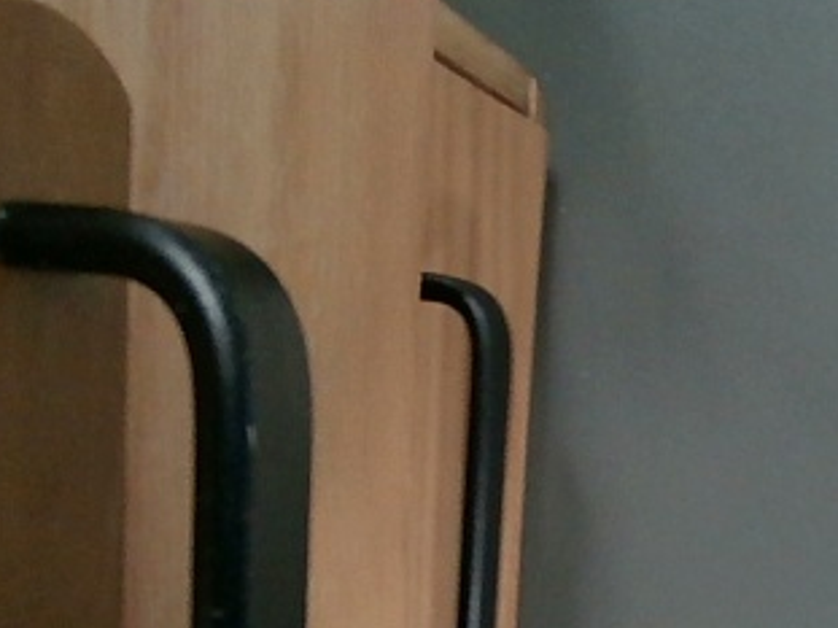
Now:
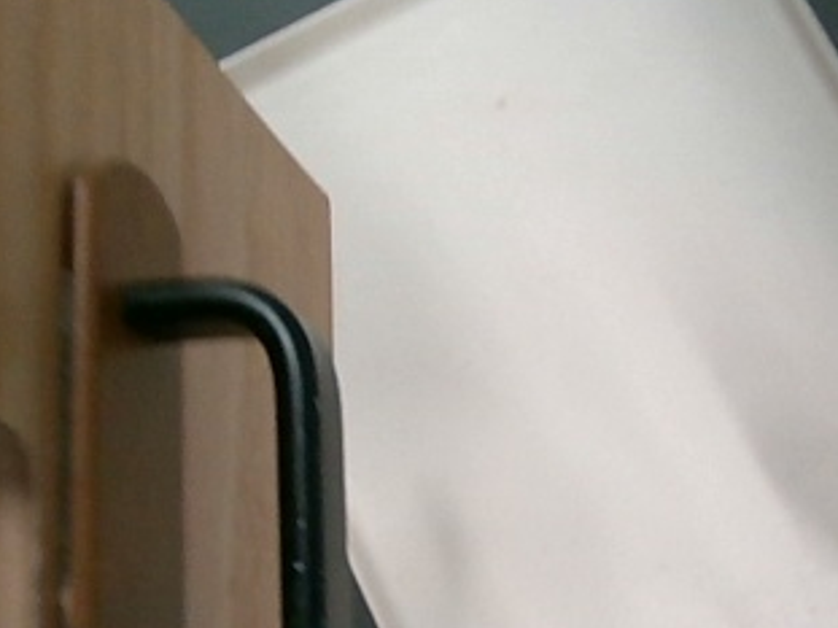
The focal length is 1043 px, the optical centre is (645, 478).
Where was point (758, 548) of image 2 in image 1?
out of view
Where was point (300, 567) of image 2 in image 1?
moved
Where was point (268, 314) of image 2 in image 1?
moved
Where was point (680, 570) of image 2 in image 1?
out of view
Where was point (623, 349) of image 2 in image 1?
out of view
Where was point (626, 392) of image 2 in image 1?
out of view
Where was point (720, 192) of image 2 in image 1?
out of view
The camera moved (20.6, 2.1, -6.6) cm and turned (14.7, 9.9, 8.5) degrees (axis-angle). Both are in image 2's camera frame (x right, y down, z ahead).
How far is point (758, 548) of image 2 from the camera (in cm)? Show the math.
In image 1: out of view, so can't triangulate
Depth ≈ 41.5 cm
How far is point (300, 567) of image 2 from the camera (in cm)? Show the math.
In image 1: it moved, so can't triangulate
Depth ≈ 14.5 cm
